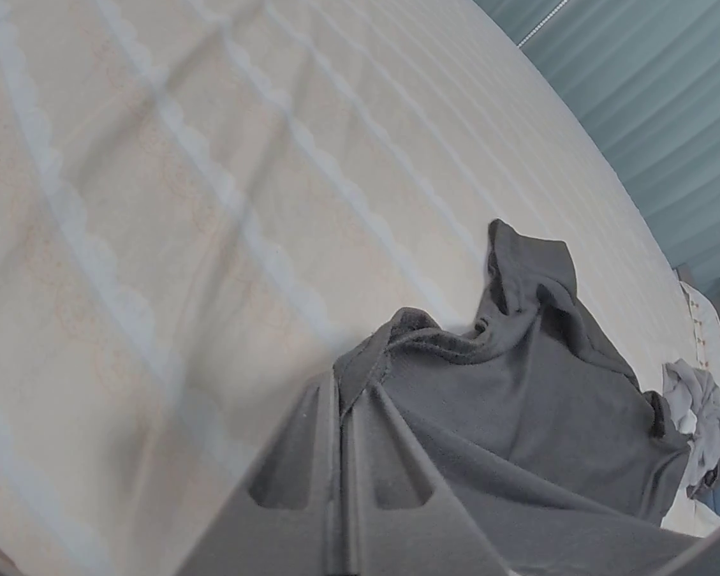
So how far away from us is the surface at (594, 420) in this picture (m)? The surface at (594, 420) sits about 0.294 meters away.
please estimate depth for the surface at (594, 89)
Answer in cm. Looks like 106.9 centimeters.
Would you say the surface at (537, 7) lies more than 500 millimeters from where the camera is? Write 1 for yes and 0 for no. 1
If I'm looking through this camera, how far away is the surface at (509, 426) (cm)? That's 21.8 centimeters.
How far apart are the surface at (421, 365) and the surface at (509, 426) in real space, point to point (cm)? ~8.8 centimeters
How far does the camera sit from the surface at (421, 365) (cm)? Looks like 19.5 centimeters.
